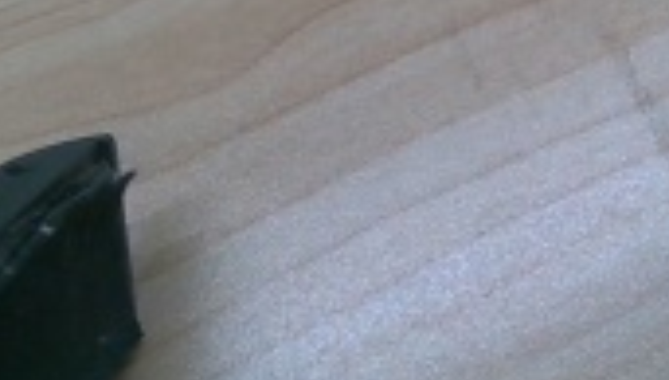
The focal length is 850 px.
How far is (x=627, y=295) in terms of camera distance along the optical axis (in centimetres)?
9.8

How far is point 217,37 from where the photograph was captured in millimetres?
116

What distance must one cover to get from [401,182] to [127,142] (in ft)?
0.117

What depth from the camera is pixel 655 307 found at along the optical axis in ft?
0.317

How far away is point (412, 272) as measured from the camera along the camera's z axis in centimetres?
10.2

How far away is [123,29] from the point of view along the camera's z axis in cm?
11.8

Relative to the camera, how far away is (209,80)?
4.49 inches

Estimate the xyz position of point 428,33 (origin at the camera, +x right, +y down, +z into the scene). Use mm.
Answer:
(13, -21, 113)

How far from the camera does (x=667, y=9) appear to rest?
0.110 metres

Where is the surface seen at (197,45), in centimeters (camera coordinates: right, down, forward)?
(-1.8, -2.0, 11.6)

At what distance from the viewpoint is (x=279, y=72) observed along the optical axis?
0.113m

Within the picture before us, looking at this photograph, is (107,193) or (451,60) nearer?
(107,193)

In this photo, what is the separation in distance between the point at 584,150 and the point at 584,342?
24 mm

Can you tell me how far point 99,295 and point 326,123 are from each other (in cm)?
3.9

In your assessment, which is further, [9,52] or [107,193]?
[9,52]

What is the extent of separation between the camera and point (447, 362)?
9.8 cm

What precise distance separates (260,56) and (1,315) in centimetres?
5.6

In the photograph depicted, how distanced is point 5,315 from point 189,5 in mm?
61

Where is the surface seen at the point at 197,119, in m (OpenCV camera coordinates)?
(-0.017, -0.009, 0.112)

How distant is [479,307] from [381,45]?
1.47 inches
